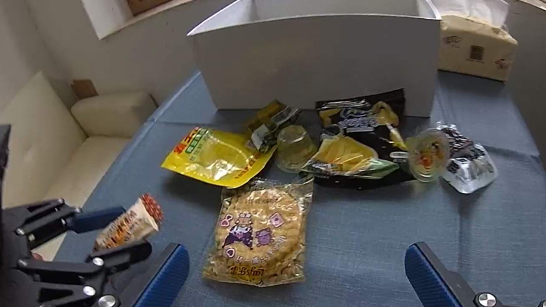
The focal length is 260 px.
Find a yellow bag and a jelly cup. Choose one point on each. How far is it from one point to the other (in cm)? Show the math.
Yellow bag: at (215, 155), depth ≈ 26.6 cm
Jelly cup: at (295, 143), depth ≈ 24.3 cm
Difference in the image plane ≈ 8.6 cm
Depth difference = 26.6 - 24.3 = 2.3 cm
Straight-line distance = √(difference in the image plane² + depth difference²) = √(8.6² + 2.3²) = 8.9 cm
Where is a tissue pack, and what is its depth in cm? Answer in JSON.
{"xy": [475, 51], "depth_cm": 28.4}
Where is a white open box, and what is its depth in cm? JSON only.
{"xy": [321, 64], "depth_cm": 26.1}
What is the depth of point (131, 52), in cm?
66.1
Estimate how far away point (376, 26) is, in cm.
21.0
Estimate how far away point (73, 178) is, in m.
0.788
